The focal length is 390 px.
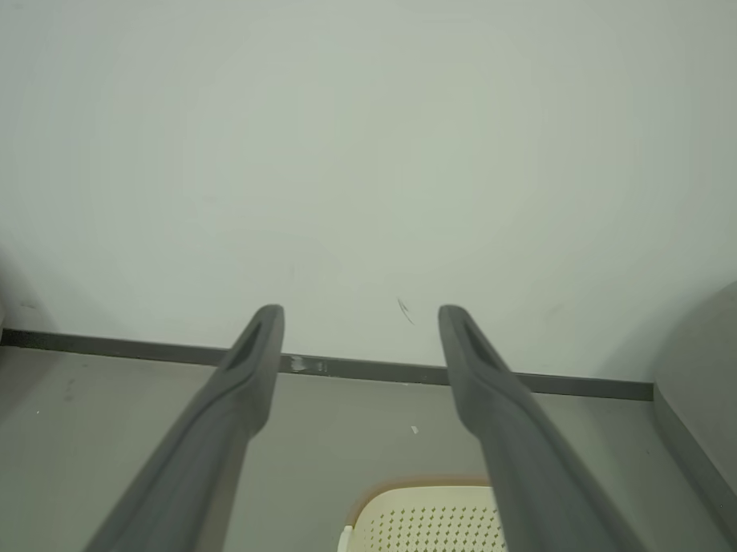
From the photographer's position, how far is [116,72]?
0.55 m

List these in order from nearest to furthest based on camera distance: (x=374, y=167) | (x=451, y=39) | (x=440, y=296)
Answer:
(x=451, y=39) → (x=374, y=167) → (x=440, y=296)

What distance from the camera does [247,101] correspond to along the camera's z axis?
0.56 metres

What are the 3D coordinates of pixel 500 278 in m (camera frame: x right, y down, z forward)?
(0.225, 0.005, 0.671)

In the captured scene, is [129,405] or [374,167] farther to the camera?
[129,405]

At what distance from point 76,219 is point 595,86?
2.771 feet

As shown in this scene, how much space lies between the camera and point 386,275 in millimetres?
686

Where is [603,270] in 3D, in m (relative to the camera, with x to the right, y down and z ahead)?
(0.387, -0.009, 0.645)

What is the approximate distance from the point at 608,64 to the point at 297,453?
0.73m

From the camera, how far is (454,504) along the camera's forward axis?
46.7 centimetres

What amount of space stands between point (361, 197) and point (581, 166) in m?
0.33

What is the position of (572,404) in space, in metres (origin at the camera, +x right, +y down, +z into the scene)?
(0.401, 0.252, 0.776)

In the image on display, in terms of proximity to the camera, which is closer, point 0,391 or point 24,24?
point 24,24

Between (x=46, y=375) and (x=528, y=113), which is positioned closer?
(x=528, y=113)

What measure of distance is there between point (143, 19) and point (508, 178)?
557mm

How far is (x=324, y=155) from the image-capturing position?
0.59m

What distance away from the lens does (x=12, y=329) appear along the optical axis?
0.83m

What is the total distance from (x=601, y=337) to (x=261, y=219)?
2.086 ft

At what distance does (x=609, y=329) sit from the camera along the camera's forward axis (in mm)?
707

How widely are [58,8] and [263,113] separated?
1.019 ft

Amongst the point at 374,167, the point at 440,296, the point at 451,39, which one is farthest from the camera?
the point at 440,296

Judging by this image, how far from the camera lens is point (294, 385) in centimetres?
78.3

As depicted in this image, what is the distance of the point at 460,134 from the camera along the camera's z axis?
1.828 feet
